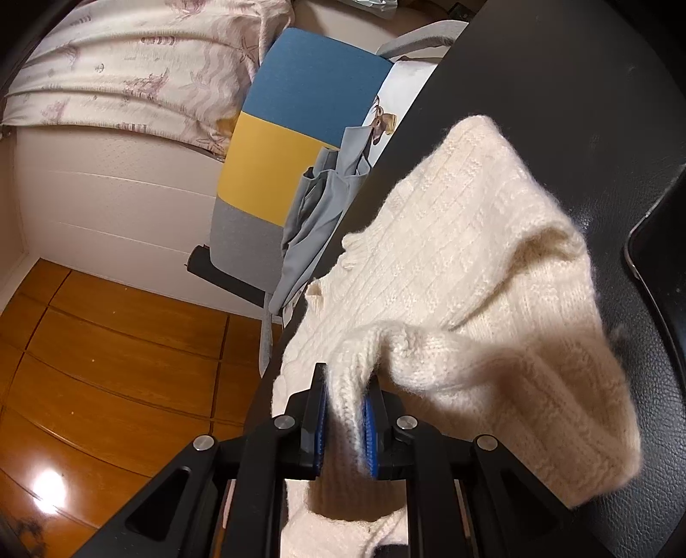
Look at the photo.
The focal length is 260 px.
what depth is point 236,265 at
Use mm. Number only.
1188
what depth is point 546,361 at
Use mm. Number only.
94
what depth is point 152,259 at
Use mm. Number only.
1321
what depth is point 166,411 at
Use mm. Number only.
1082
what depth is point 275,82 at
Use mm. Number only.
657
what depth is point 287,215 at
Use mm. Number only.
899
